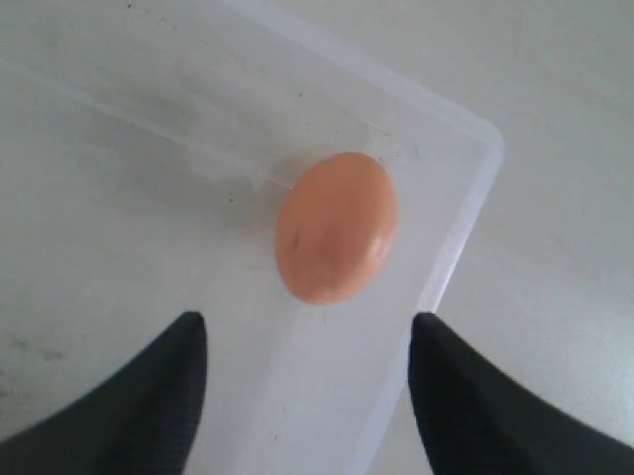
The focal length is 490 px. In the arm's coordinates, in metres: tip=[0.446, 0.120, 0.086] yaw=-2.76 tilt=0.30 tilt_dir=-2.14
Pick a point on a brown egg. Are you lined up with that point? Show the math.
Brown egg: at (338, 220)
Going straight down, the gripper lands at: (259, 256)
Gap right in the image ~ 0.020 m
Gap up in the image ~ 0.022 m
Image right, in the arm's axes = (cos(yaw), sin(yaw)) = (cos(-2.76), sin(-2.76)) = (-0.928, -0.372)
Image up, in the arm's axes = (-sin(yaw), cos(yaw)) = (0.372, -0.928)
Move = gap right * image right + gap up * image up = 0.020 * (-0.928, -0.372) + 0.022 * (0.372, -0.928) = (-0.010, -0.028) m
New position = tip + move = (0.446, 0.120) + (-0.010, -0.028) = (0.436, 0.092) m
Distance to move = sqrt((-0.010)**2 + (-0.028)**2) = 0.030 m
Lined up (within 0.02 m)? 0.030 >= 0.02, so no
